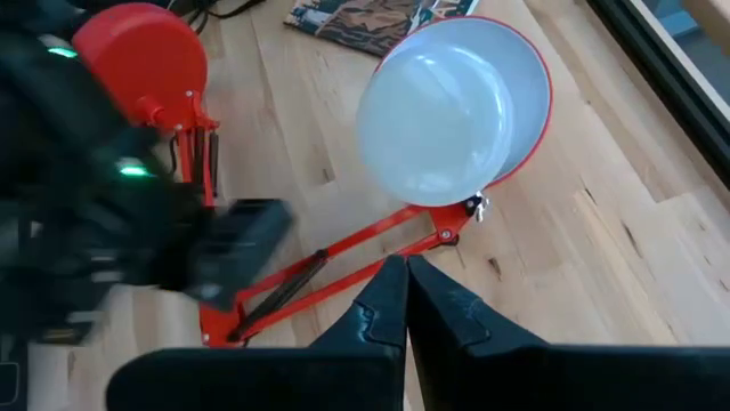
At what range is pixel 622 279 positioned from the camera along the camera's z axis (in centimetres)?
30.9

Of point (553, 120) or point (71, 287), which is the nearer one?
point (71, 287)

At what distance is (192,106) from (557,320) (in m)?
0.412

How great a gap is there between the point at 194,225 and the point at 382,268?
0.169 m

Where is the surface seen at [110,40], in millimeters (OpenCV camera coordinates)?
(-225, -143, 313)

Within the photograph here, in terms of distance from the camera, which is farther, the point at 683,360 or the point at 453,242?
the point at 453,242

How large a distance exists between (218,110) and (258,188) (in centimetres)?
12.9

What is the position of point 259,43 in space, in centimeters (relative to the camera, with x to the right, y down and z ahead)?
(-14.7, -21.2, 47.7)

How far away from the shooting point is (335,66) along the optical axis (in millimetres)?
440

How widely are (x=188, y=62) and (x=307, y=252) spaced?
0.748ft

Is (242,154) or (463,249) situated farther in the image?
(242,154)

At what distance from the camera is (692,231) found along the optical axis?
30.8cm

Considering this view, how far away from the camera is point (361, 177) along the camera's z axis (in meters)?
0.390

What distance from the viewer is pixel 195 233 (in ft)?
0.707

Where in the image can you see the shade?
(534, 109)

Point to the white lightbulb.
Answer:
[432,120]

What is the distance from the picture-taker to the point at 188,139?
38.7 centimetres

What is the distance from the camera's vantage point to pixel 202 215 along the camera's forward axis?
23.0 cm

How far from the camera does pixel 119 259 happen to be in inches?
7.34
